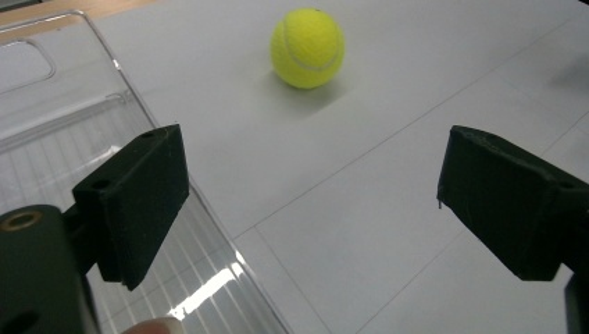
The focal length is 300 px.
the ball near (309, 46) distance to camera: 24cm
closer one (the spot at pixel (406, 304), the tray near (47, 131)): The spot at pixel (406, 304)
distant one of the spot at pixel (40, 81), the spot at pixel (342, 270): The spot at pixel (40, 81)
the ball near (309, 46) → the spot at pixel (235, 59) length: 10cm
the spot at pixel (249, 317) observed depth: 18cm
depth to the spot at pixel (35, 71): 28cm
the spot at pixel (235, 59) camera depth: 30cm
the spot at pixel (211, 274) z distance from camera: 19cm
